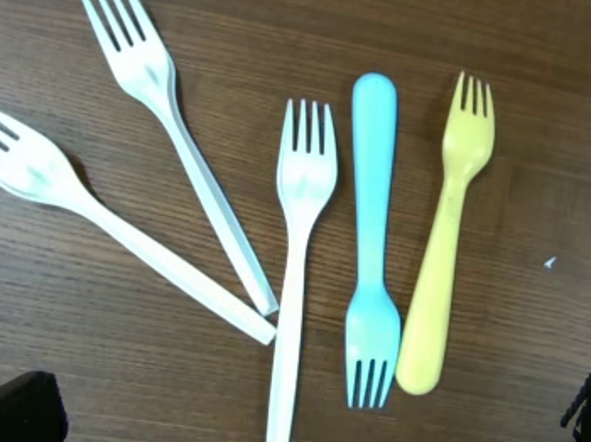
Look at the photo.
Operator: If a printer prints this photo starting from its top edge, which of the blue fork at (370, 312) or the yellow plastic fork at (468, 130) gets printed first? Return JSON.
Robot: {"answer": "the yellow plastic fork"}
Operator: Which side of the yellow plastic fork at (468, 130) do I nudge, left or right, so it ends up closer to the middle of the image? Return JSON.
Robot: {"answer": "right"}
Operator: To find the yellow plastic fork at (468, 130) in a copy of this photo flipped top-to-bottom, should you look on the left or right? Return JSON.
Robot: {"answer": "right"}
